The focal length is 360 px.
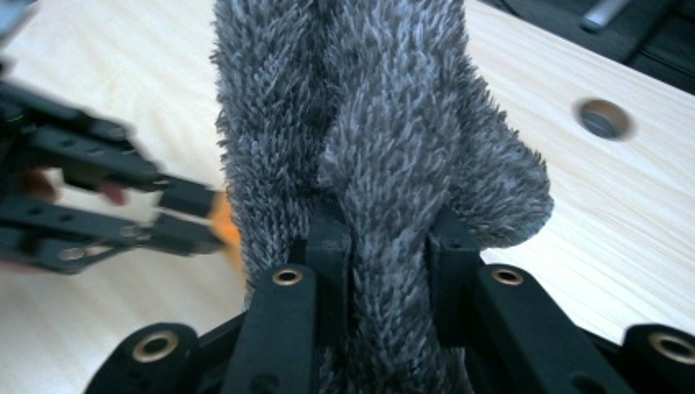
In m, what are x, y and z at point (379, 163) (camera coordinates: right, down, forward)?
(0.007, -0.007, 0.075)

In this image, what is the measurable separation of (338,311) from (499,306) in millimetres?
32

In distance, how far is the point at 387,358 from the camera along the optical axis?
76 mm

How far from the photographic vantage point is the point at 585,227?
0.267 m

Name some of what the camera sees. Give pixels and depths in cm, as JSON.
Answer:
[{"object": "grey cloth", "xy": [369, 123], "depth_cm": 7.5}]

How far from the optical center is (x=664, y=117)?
32.5cm

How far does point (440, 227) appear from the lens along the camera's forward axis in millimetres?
80

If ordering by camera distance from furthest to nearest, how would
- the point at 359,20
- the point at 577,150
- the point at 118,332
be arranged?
the point at 577,150 > the point at 118,332 > the point at 359,20

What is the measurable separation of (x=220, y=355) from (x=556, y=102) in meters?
0.364

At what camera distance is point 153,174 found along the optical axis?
0.577ft

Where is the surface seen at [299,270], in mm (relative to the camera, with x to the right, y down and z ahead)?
(-10, 15, 71)

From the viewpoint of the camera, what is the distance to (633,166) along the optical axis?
0.296 metres

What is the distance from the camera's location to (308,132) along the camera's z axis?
0.085 metres

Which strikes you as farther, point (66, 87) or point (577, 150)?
point (66, 87)

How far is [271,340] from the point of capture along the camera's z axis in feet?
0.176

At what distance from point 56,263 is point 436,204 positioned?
15.1cm

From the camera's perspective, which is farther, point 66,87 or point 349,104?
point 66,87

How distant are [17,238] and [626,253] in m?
0.352
